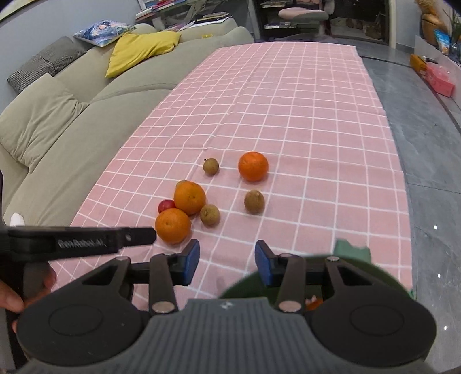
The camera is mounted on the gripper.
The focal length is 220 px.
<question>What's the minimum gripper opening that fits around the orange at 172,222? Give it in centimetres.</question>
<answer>~4.5 centimetres</answer>
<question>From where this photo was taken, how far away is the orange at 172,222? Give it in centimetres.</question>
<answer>~26.4 centimetres</answer>
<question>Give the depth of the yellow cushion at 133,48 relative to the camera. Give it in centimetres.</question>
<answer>~99.4 centimetres</answer>
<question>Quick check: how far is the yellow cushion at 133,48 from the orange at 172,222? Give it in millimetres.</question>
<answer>~1270 millimetres</answer>
